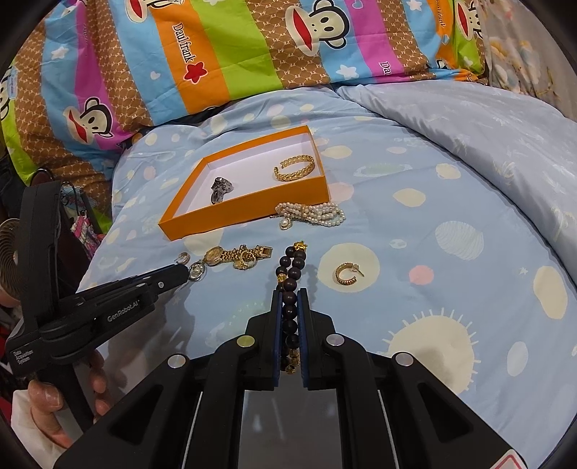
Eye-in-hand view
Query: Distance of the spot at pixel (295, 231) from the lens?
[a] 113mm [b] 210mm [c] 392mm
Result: [b]
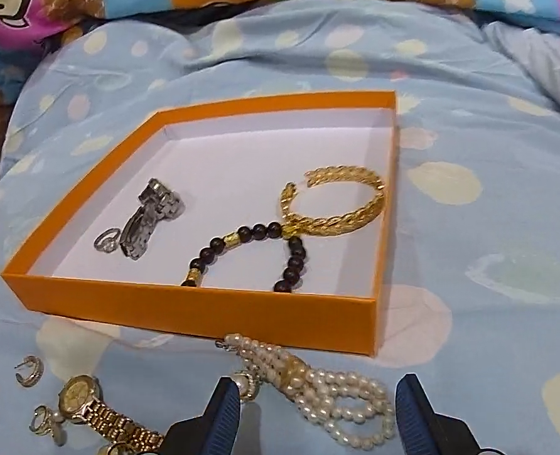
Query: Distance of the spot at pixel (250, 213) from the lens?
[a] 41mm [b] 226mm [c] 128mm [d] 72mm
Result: [b]
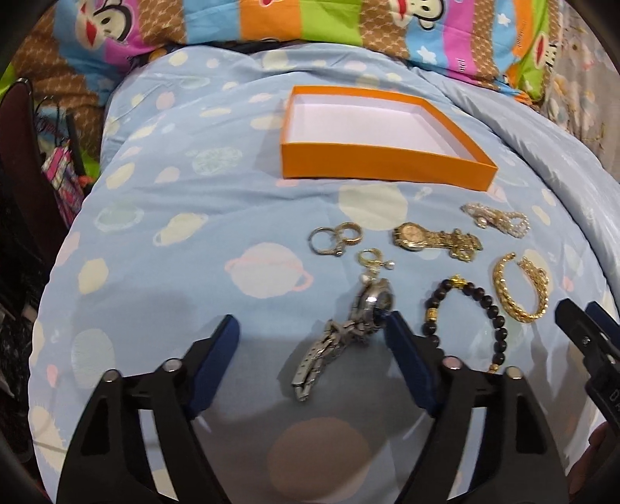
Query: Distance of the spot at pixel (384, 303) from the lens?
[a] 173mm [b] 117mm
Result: [b]
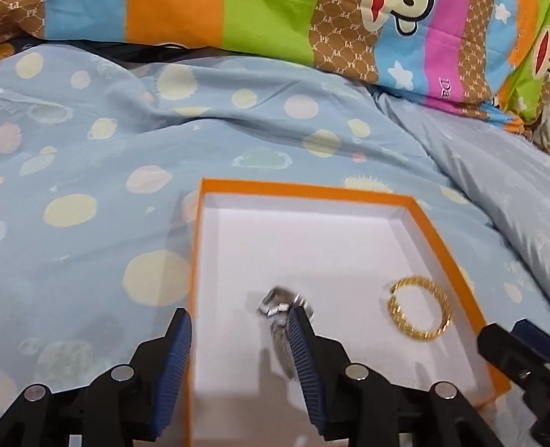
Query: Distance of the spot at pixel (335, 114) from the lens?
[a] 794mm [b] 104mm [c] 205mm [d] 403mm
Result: [d]
